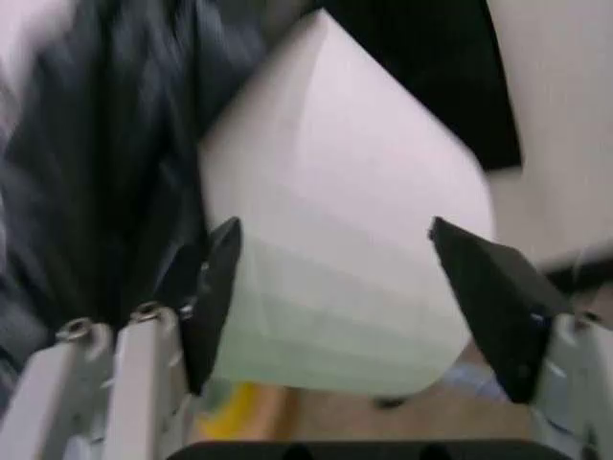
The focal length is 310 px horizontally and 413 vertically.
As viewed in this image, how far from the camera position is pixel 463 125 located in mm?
337

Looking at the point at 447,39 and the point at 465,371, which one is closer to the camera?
the point at 447,39

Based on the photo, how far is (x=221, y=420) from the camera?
597 millimetres

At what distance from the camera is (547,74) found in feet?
1.08

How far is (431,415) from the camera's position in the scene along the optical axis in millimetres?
473

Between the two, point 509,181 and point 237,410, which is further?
point 237,410

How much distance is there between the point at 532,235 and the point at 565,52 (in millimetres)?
176

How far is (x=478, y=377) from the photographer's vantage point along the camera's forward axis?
456mm

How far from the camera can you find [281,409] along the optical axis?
0.60 metres

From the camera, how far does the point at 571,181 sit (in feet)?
1.21

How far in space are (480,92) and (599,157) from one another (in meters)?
0.16

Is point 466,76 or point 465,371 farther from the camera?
point 465,371

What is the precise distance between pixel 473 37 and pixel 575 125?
15.3cm

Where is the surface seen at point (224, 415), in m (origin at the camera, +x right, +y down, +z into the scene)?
(-0.149, 0.261, 0.598)

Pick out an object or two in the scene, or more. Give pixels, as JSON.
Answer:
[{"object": "bin", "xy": [334, 260]}]

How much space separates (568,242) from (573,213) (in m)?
0.04

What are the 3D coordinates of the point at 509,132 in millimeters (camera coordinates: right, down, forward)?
(219, -81, 324)

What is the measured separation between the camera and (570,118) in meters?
0.34
